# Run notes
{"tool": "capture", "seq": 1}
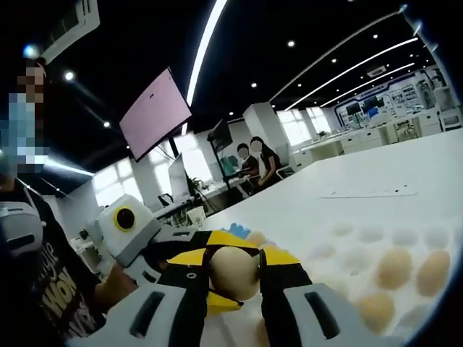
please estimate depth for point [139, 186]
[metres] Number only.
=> 4.21
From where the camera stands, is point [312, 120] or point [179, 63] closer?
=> point [179, 63]
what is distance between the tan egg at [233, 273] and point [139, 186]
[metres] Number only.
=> 5.11
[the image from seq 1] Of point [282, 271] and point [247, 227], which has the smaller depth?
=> point [282, 271]
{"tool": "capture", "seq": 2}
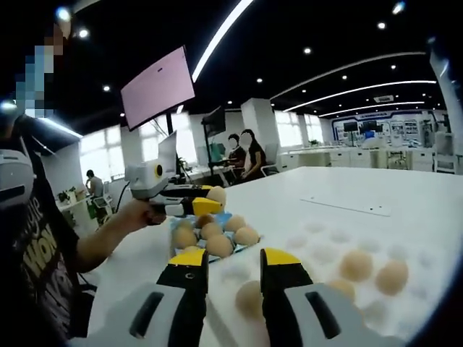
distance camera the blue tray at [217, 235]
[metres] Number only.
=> 0.23
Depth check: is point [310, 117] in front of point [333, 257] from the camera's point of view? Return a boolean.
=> false
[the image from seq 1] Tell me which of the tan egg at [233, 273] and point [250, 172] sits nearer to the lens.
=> tan egg at [233, 273]
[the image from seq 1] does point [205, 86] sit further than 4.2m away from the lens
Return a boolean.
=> false
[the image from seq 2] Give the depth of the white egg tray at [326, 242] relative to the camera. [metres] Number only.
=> 0.18
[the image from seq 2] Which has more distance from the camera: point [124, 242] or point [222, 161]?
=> point [222, 161]
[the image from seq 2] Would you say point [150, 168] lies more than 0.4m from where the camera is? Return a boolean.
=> false
